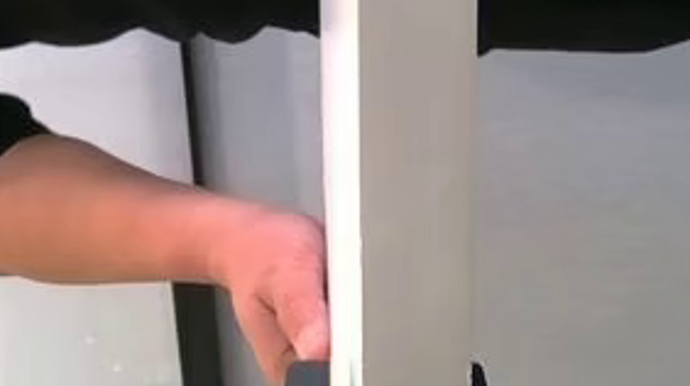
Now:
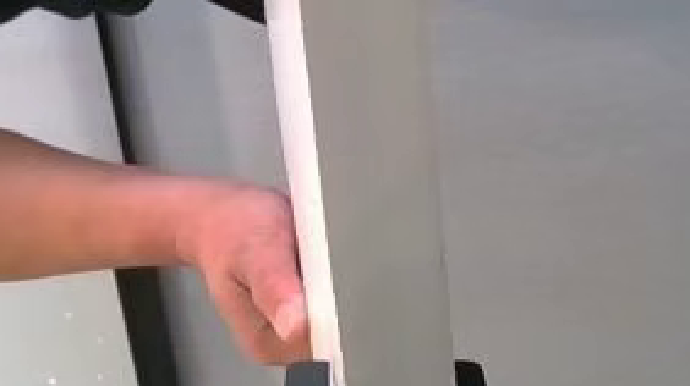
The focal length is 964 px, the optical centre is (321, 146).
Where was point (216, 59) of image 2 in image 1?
[293, 97]
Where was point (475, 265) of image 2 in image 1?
[531, 319]
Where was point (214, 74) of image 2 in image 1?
[289, 109]
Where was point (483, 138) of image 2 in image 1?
[548, 193]
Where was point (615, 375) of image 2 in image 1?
out of view
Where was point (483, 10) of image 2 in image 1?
[558, 68]
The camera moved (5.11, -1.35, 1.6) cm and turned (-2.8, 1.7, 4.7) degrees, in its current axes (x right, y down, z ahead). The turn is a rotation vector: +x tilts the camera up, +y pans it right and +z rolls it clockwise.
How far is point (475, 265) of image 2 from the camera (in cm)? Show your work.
In image 1: (531, 319)
Lens distortion: small
Without the rotation = (531, 319) rotated by (2.8, -1.7, -4.7) degrees = (511, 254)
Parallax in x = 511 - 475 = 36 px
Pixels from centre = 511 - 321 = 190 px
Depth = (focal length · move right - pixels from centre · move ahead) / parallax = (964 · 5.11 - 190 · 1.6) / 36 = (4926.04 - 304) / 36 = 4622.04 / 36 = 128.4 cm
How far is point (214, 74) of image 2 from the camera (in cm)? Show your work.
In image 1: (289, 109)
Lens distortion: small
Without the rotation = (289, 109) rotated by (2.8, -1.7, -4.7) degrees = (255, 66)
Parallax in x = 255 - 214 = 41 px
Pixels from centre = 255 - 321 = -66 px
Depth = (focal length · move right - pixels from centre · move ahead) / parallax = (964 · 5.11 - (-66) · 1.6) / 41 = (4926.04 - (-105.6)) / 41 = 5031.64 / 41 = 122.7 cm
